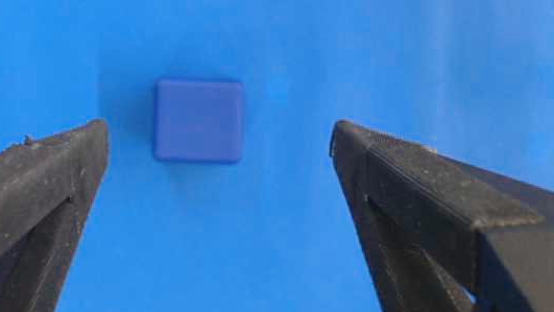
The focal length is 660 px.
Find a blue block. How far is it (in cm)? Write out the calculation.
Location: (197, 113)
Opposite edges: (154, 119), (241, 122)
Size in pixels = sqrt((241 - 154)^2 + (122 - 119)^2) = 87 px
True size ≈ 3.9 cm
Distance = focal length * true size / size in pixels = 660 * 3.9 / 87 = 29.6 cm
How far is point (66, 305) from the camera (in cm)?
33.8
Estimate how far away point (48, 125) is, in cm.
33.4
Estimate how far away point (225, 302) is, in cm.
34.1
